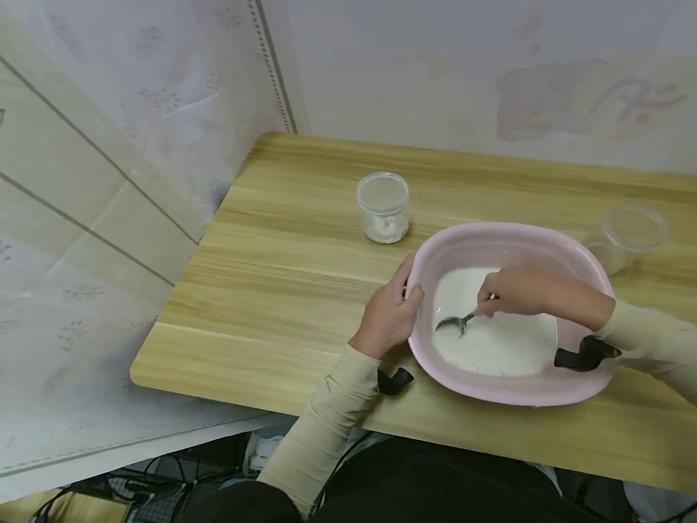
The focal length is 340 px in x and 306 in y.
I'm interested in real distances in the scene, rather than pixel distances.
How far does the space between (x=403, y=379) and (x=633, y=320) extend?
0.932 feet

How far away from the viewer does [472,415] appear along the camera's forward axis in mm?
458

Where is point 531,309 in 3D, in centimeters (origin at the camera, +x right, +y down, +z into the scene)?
(21.7, 6.3, 37.9)

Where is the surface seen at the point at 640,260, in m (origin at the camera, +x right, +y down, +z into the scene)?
(0.515, -0.001, 0.540)

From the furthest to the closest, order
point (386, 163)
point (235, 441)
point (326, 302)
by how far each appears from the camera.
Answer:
point (235, 441), point (386, 163), point (326, 302)

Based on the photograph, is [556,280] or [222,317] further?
[222,317]

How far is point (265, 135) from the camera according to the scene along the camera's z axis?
798 millimetres

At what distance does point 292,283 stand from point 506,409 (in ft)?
1.293

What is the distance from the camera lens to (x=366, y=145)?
721mm

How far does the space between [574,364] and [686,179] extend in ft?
1.657

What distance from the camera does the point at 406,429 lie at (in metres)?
0.469

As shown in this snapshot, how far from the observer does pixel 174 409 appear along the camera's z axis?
629mm

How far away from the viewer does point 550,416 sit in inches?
17.22

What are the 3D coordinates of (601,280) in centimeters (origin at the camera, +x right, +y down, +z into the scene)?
(35.2, 2.9, 43.4)

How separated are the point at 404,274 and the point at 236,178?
460 millimetres

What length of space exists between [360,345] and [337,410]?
86mm

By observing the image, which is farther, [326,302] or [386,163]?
[386,163]

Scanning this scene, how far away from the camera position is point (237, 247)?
647 millimetres

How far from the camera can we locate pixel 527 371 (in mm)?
470

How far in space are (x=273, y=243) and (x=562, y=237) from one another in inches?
19.11

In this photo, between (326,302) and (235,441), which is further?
(235,441)

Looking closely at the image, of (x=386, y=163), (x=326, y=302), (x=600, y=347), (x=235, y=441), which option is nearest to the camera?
(x=600, y=347)

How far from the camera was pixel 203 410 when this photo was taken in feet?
2.096
